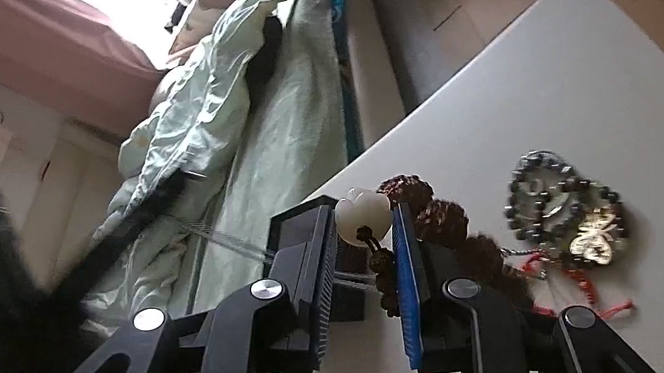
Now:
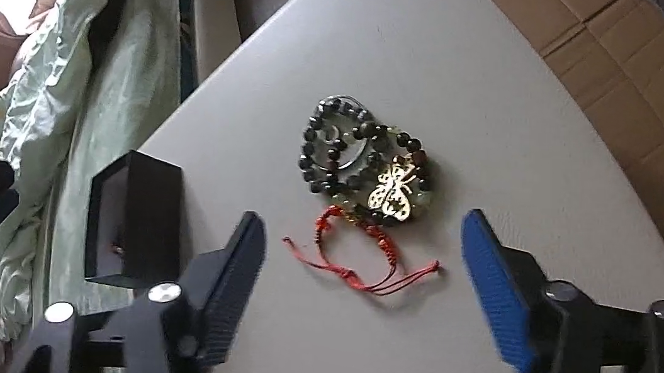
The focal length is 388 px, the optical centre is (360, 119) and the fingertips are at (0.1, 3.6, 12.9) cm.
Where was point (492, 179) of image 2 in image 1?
out of view
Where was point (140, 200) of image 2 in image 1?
[331, 243]
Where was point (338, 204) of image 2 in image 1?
[544, 250]
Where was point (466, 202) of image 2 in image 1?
[655, 247]
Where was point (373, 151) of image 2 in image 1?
[576, 202]
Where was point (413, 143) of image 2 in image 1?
[612, 195]
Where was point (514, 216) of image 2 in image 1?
out of view
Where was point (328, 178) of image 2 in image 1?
[536, 227]
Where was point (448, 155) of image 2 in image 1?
[638, 204]
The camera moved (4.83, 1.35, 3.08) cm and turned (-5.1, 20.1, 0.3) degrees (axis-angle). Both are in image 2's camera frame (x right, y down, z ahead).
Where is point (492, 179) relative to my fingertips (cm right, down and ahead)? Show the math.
Match in image 1: out of view, so can't triangulate
Depth ≈ 18.5 cm
Right of the camera ≈ 6.6 cm
Down from the camera ≈ 3.0 cm
From the fingertips = (right, down, depth) - fingertips = (6.6, 3.0, 18.5) - (0.1, 3.6, 12.9) = (6.5, -0.6, 5.6) cm
Is that point where the fingertips would close? no
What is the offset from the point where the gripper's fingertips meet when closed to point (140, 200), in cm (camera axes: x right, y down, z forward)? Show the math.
Match in image 1: (331, 243)
Lens distortion: too large to triangulate
Depth ≈ 29.5 cm
Right of the camera ≈ -19.4 cm
Down from the camera ≈ 7.2 cm
From the fingertips = (right, down, depth) - fingertips = (-19.4, 7.2, 29.5) - (0.1, 3.6, 12.9) = (-19.5, 3.6, 16.6) cm
Is that point where the fingertips would close? no
